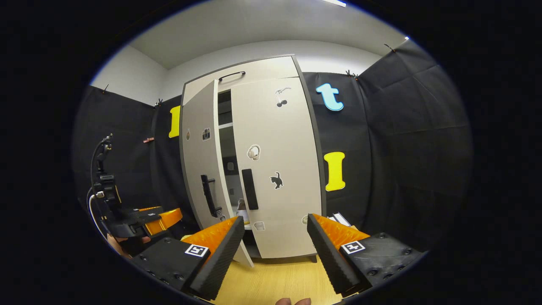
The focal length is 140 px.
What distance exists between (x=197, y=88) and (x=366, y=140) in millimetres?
1205

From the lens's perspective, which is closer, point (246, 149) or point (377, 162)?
point (246, 149)

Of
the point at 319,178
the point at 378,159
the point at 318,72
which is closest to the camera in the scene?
the point at 319,178

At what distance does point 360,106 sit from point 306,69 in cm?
60.9

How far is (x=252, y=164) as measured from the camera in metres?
0.432

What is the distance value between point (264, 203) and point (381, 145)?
0.959 metres

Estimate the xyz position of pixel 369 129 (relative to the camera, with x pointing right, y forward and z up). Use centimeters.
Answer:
(81.5, 90.4, 24.9)

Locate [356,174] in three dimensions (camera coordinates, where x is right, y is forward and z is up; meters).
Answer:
(0.668, 0.925, -0.171)

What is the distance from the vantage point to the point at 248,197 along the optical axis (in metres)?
0.424

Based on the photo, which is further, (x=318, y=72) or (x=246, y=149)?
(x=318, y=72)

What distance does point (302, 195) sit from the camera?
0.420 m

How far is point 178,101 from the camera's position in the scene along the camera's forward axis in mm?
941

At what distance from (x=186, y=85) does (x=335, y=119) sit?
3.308ft

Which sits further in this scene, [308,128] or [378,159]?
[378,159]

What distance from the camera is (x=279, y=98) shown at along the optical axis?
430mm

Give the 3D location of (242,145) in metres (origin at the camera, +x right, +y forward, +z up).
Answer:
(-0.097, 0.436, 0.038)

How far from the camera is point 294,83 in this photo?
0.427 m

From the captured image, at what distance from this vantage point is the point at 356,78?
0.912m

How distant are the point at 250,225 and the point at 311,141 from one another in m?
0.401

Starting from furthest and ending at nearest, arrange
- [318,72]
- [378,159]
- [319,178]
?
[318,72], [378,159], [319,178]

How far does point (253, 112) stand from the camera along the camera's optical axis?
1.428ft

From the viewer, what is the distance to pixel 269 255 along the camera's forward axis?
1.422 feet

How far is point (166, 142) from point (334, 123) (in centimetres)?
140.1
